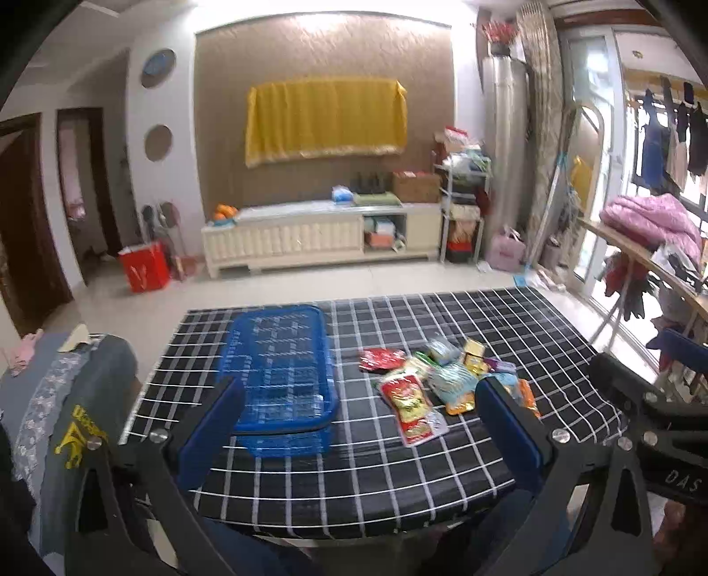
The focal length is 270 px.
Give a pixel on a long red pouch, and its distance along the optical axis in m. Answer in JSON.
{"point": [413, 407], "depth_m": 0.44}
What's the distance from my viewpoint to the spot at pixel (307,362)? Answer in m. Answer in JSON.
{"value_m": 0.57}
